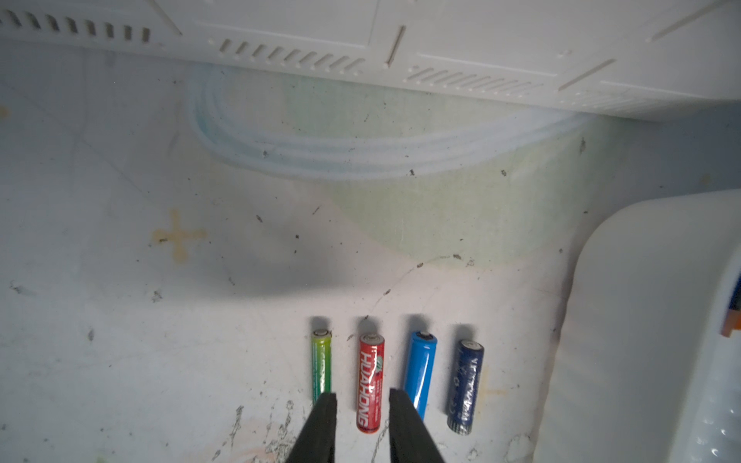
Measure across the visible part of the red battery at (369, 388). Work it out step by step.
Physical span ≈ 5.0 cm
Endpoints: (368, 433), (372, 333)
Apparent span = sqrt((372 - 368)^2 + (433 - 333)^2) = 100 px
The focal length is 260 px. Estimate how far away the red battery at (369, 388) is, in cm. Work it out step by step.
Depth = focal length * physical span / apparent span = 260 * 5.0 / 100 = 13.0 cm
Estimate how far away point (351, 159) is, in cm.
12.8
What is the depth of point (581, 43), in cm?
8.5
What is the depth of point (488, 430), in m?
0.160
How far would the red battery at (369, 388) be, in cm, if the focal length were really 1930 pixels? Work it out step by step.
Depth = focal length * physical span / apparent span = 1930 * 5.0 / 100 = 96.5 cm
